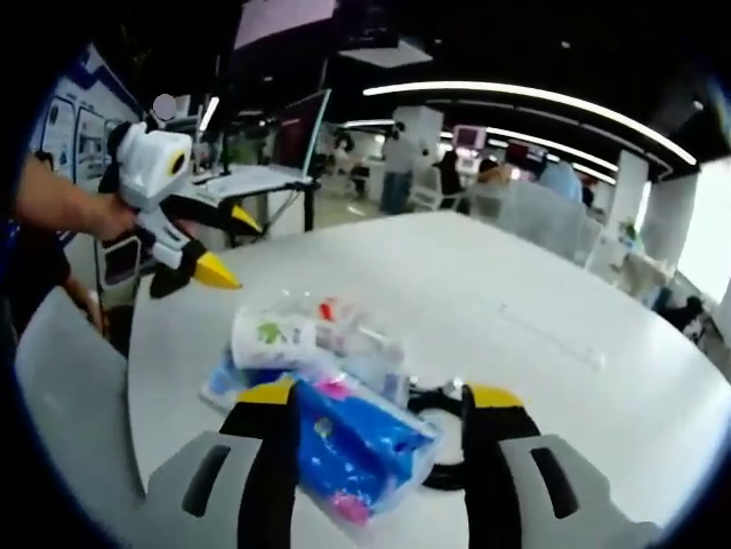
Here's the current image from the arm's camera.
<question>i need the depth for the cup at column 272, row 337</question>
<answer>around 20.8 centimetres</answer>
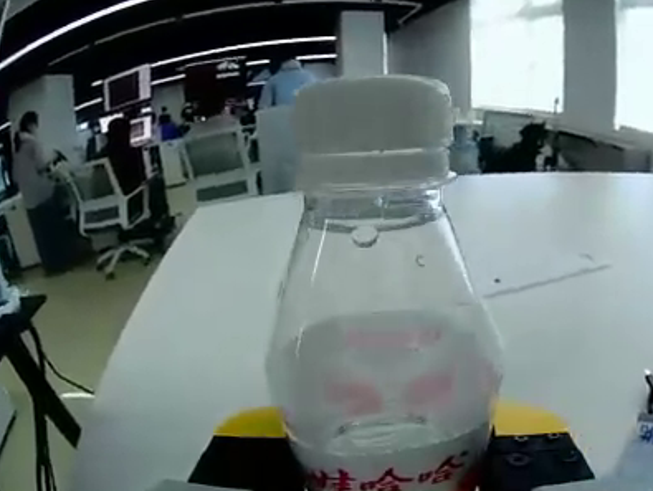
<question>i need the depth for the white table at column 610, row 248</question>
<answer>around 47.1 centimetres</answer>
